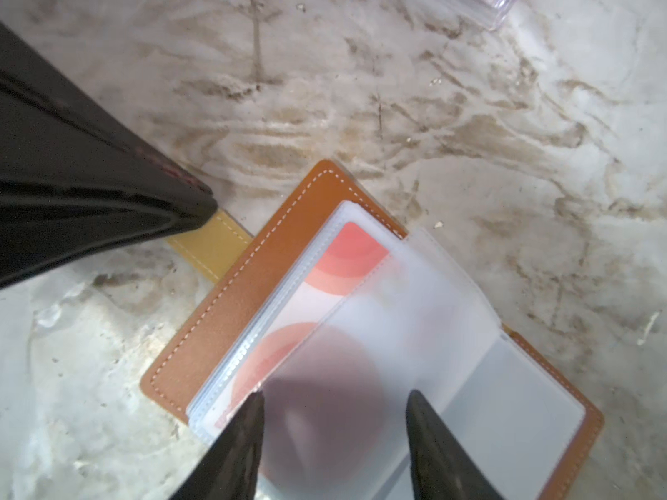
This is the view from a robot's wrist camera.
Q1. which is deeper point (638, 236) or point (282, 427)
A1. Point (638, 236)

Q2. Which is farther from the spot the photo was taken from, point (585, 31) or point (73, 81)?
A2. Point (585, 31)

Q3. need distance point (216, 71) to point (503, 54)
I need it in m.
A3. 0.13 meters

Q4. Please estimate how far point (638, 236) lies from point (386, 163). I need it in m.
A4. 0.12 meters

Q5. What distance separates point (503, 54) from the camera in m?
A5. 0.13 meters

